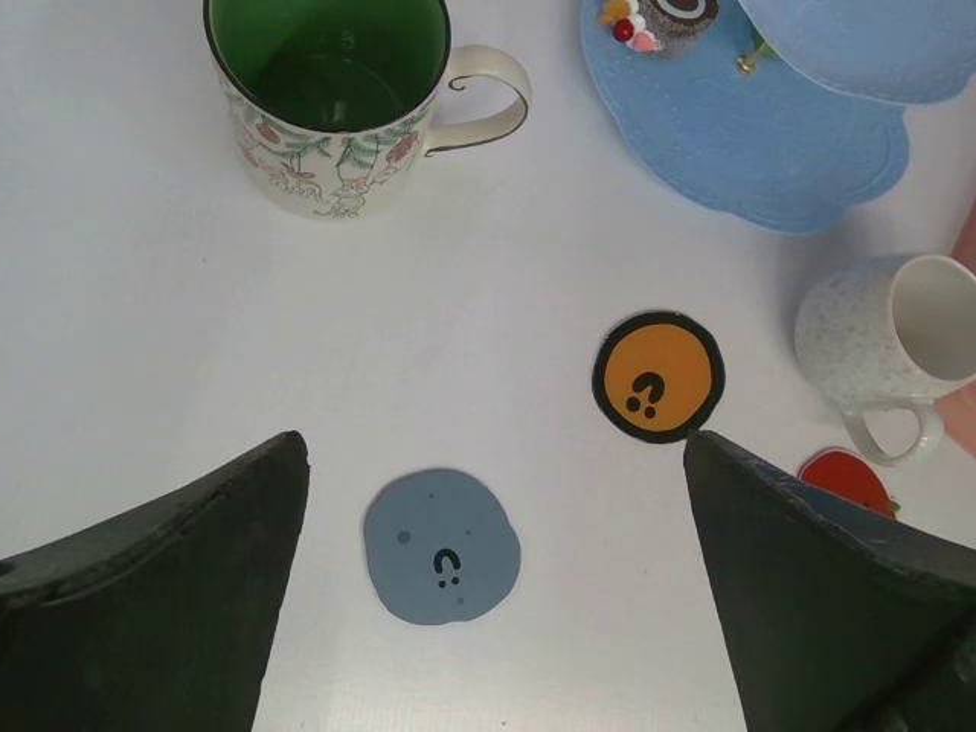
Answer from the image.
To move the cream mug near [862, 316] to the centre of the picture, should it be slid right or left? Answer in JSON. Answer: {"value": "left"}
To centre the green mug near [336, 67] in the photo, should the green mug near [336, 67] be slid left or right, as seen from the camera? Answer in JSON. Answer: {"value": "right"}
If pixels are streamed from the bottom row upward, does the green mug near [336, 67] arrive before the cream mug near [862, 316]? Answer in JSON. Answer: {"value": "no"}
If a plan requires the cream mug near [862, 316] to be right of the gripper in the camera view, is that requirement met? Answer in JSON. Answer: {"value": "yes"}
